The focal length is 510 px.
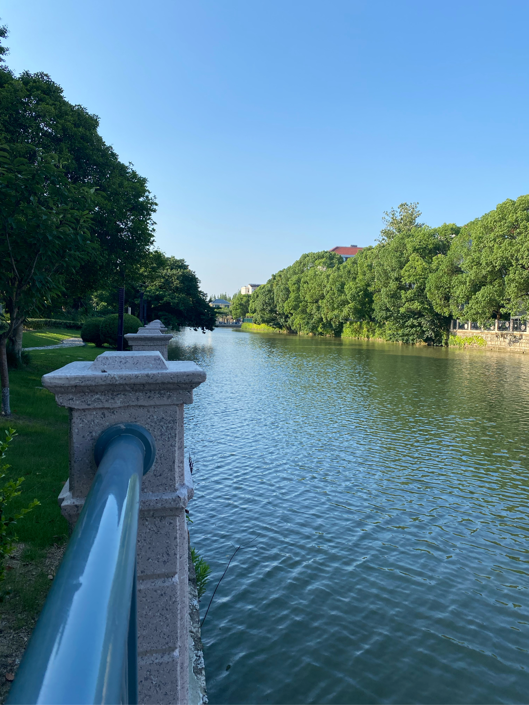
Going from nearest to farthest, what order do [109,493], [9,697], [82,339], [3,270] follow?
[9,697] < [109,493] < [3,270] < [82,339]

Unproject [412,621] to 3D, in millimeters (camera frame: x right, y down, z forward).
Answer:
(1617, 2931, 5543)

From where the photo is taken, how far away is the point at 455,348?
46.9 metres

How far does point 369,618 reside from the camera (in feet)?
18.4

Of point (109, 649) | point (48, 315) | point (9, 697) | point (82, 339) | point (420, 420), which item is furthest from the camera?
point (48, 315)

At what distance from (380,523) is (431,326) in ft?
149

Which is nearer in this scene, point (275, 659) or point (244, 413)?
point (275, 659)

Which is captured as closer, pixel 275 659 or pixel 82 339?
pixel 275 659

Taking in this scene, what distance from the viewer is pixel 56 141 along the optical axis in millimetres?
16109

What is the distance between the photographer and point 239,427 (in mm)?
13719

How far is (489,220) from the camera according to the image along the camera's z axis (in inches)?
1607

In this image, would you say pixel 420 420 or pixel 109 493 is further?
pixel 420 420

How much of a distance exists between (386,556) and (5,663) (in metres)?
4.90

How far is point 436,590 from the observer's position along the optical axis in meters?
6.14

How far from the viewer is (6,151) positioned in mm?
13680

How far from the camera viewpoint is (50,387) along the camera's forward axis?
1597mm

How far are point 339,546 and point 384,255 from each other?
50.8 metres

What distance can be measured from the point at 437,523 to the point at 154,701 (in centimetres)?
690

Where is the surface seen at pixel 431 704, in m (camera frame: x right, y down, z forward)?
(1.46, 3.08, 4.44)

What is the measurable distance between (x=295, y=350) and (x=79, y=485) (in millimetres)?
39925

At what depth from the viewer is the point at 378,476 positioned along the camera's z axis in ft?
33.3

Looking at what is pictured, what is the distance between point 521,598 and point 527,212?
38.3 metres

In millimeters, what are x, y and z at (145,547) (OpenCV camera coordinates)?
(-428, 700, 1824)
